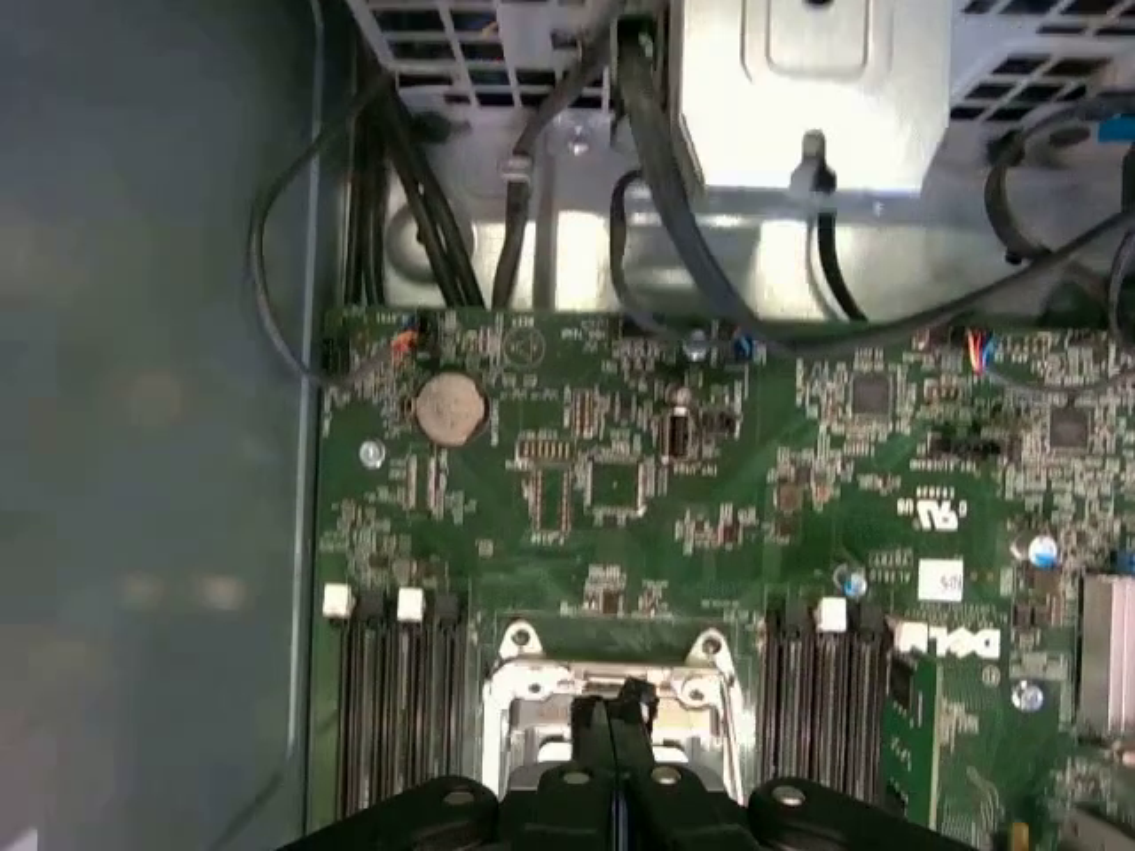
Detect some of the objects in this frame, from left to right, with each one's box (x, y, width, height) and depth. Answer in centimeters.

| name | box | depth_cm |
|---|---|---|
| green circuit board | [309, 310, 826, 537] | 20.8 |
| black cable | [342, 110, 27, 195] | 22.0 |
| black cable | [364, 129, 24, 178] | 22.4 |
| black cable | [376, 73, 108, 234] | 22.1 |
| black cable | [491, 32, 119, 276] | 17.8 |
| black cable | [617, 41, 518, 317] | 13.6 |
| silver heat sink | [670, 0, 284, 195] | 12.5 |
| black memory slot | [757, 610, 27, 174] | 20.4 |
| black memory slot | [777, 603, 39, 174] | 20.2 |
| black memory slot | [807, 633, 44, 158] | 20.1 |
| black cable | [816, 213, 51, 108] | 21.4 |
| black memory slot | [844, 605, 44, 198] | 19.3 |
| black cable | [984, 92, 151, 169] | 19.2 |
| silver heat sink | [1078, 576, 57, 158] | 19.4 |

